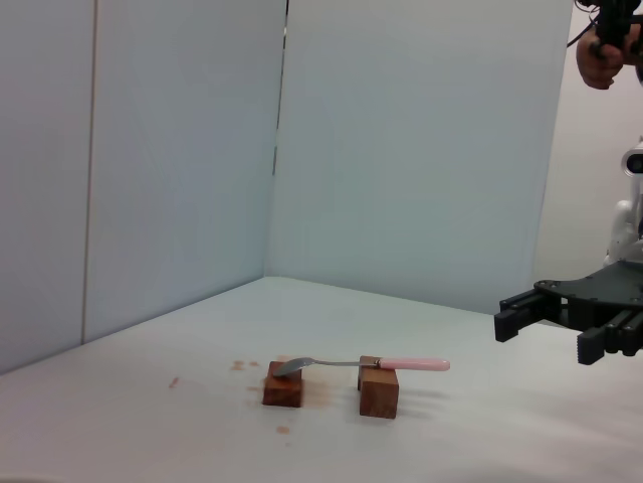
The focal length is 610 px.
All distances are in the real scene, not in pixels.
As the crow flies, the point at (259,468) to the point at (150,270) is 0.351 m.
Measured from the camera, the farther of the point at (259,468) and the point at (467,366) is the point at (467,366).
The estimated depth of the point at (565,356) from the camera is 0.719 m.
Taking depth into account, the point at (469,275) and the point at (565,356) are 0.223 m apart.
